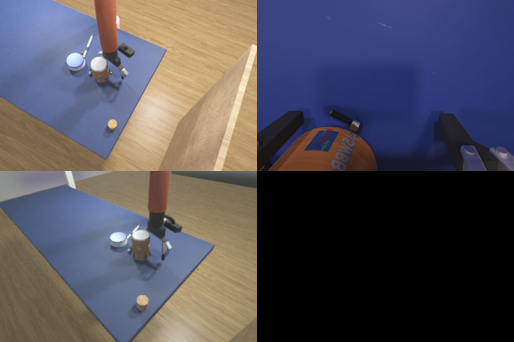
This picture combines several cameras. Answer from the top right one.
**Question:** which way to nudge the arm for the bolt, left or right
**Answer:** left

